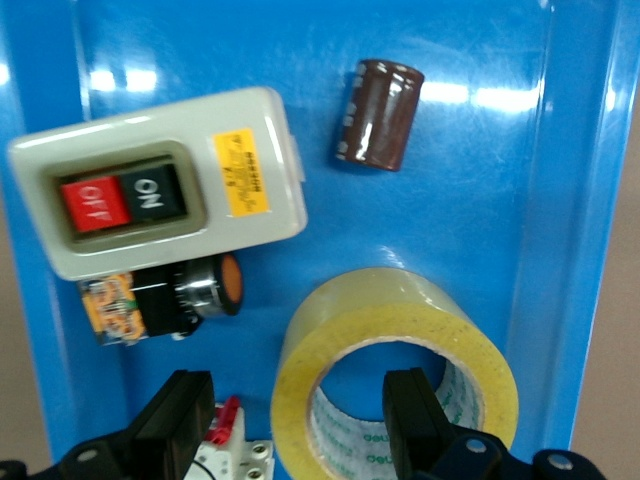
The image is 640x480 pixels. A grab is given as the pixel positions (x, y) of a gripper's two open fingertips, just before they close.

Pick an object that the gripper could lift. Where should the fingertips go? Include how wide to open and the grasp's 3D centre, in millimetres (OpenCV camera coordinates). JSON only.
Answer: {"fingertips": [[321, 77], [427, 158]], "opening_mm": 62, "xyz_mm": [24, -58, 178]}

